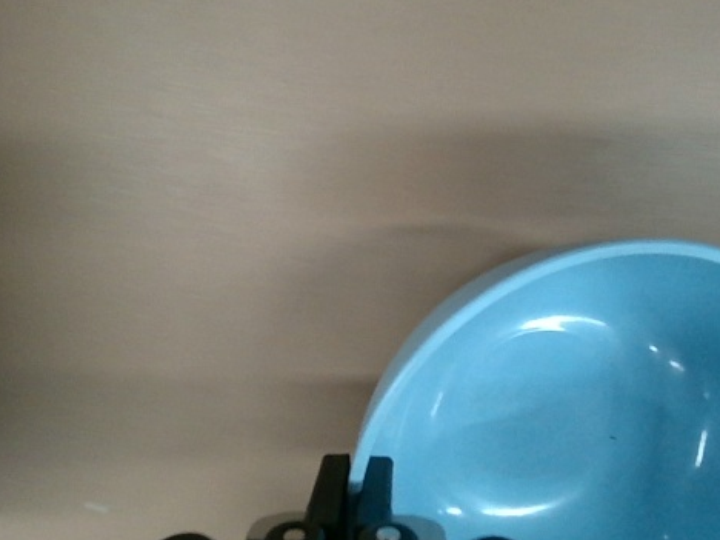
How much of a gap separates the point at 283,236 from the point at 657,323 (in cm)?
11.9

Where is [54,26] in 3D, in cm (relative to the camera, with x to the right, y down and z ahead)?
(-9.3, -7.4, 18.9)

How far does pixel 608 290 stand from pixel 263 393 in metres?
0.117

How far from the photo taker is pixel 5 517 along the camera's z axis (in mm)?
220

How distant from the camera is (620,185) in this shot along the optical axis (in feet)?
0.617

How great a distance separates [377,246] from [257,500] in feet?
0.334

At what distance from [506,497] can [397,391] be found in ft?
0.263

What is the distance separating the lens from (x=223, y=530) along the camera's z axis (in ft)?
0.711

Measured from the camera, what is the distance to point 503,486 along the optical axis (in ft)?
0.629

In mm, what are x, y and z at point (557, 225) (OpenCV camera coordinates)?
(64, -15, 191)

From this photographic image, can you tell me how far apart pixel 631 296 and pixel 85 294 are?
0.174 meters

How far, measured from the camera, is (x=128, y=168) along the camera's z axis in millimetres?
195

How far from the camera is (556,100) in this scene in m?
0.184

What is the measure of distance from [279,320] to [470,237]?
0.069 metres

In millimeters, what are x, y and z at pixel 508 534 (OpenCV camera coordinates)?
(48, 86, 189)

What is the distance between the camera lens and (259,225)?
19.6 centimetres

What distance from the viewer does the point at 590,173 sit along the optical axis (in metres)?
0.188

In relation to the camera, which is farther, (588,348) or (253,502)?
(253,502)

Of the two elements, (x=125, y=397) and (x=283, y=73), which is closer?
(x=283, y=73)

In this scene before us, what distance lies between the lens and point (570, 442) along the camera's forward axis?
0.621 ft

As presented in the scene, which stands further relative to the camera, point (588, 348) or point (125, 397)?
point (125, 397)
